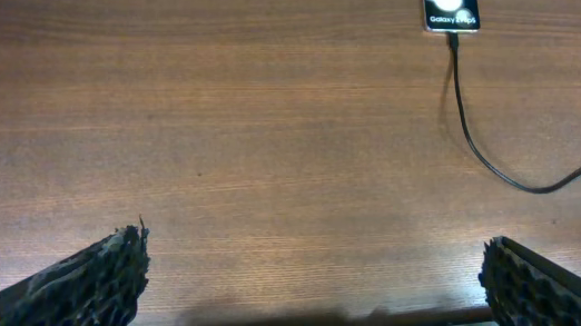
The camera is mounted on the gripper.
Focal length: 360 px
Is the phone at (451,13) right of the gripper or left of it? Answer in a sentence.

For the phone, it's right.

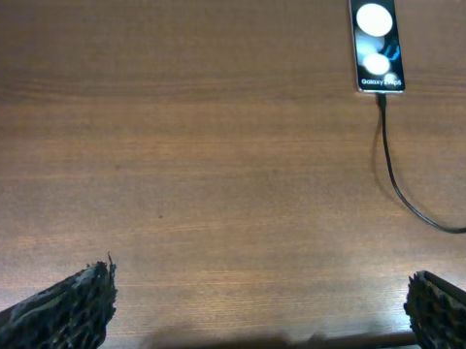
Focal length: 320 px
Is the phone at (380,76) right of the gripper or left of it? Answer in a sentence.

For the phone, it's right.

